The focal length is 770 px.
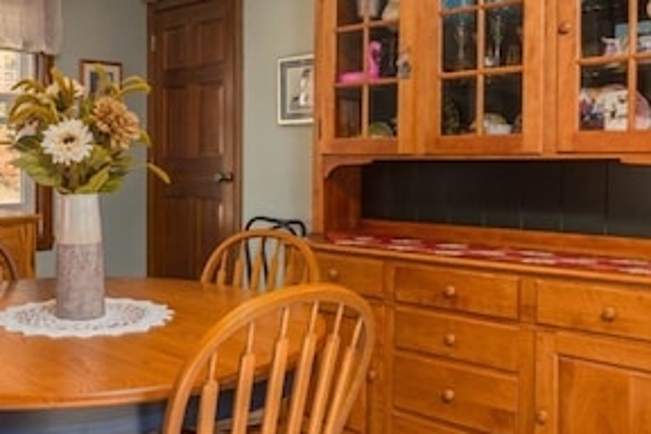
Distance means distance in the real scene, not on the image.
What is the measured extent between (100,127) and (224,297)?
2.29 feet

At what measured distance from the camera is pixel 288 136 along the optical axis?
3.86 metres

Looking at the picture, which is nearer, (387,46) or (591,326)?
(591,326)

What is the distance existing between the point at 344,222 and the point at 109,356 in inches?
75.0

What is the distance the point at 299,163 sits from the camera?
151 inches

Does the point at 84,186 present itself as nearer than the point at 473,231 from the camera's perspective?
Yes

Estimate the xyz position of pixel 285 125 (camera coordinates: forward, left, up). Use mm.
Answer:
(3852, 211, 460)

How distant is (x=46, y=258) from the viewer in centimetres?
409

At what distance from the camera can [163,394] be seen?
138 centimetres

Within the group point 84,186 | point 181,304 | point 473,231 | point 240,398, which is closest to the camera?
point 240,398

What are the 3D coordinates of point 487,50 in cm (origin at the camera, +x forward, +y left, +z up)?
(277, -54, 57)

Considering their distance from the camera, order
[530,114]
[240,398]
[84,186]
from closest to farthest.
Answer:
[240,398], [84,186], [530,114]

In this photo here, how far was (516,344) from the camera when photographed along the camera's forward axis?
2.58 metres

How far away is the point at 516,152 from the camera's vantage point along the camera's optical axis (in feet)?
8.86

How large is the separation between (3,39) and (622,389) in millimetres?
3187

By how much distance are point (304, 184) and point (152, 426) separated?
2.49 m

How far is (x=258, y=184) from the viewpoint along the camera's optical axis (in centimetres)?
400

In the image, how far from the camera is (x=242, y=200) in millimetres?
4069

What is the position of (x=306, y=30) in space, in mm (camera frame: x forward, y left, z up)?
(3756, 106, 911)

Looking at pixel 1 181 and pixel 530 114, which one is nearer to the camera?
pixel 530 114

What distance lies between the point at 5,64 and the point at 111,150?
99.1 inches

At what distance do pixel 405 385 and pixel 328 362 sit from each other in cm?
143

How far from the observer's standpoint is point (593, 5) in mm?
2564
